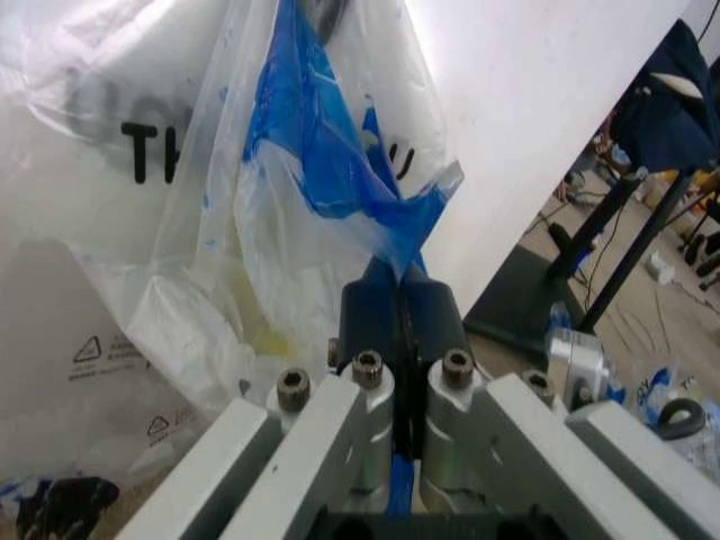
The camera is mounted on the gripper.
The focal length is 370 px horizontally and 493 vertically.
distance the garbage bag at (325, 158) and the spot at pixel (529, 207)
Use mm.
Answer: 555 millimeters.
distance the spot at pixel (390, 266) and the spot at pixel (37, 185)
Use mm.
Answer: 212 millimeters.
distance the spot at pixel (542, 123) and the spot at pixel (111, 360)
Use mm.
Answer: 521 millimeters.
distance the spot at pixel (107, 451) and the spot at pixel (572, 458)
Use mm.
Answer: 358 millimeters.
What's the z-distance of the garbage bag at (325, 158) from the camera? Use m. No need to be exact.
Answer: 0.13 meters.
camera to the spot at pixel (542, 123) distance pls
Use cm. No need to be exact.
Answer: 48 centimeters.
